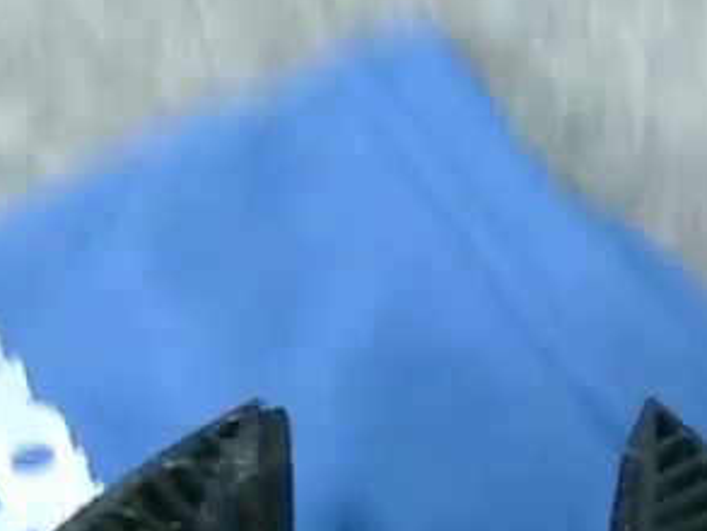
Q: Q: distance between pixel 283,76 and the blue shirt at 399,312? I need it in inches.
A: 1.7 in
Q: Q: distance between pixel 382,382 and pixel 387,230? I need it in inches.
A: 1.0 in
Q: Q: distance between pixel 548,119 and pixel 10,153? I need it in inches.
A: 3.5 in
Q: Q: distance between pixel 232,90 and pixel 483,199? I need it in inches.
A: 1.8 in
